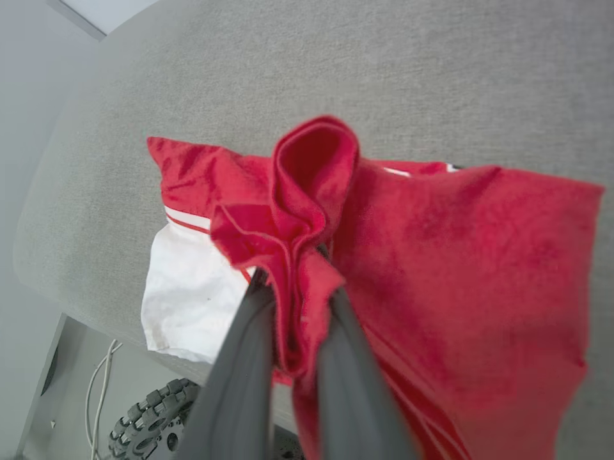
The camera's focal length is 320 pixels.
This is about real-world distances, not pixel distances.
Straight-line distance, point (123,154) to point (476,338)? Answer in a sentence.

My estimate is 383 millimetres.

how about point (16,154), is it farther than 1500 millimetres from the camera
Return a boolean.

false

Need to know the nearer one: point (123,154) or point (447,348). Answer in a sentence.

The closer one is point (447,348).

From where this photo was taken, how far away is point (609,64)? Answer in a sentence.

That's 158 millimetres.

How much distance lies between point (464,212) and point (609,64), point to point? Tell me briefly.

Looks like 106 millimetres.

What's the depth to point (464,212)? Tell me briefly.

Depth: 163 millimetres.

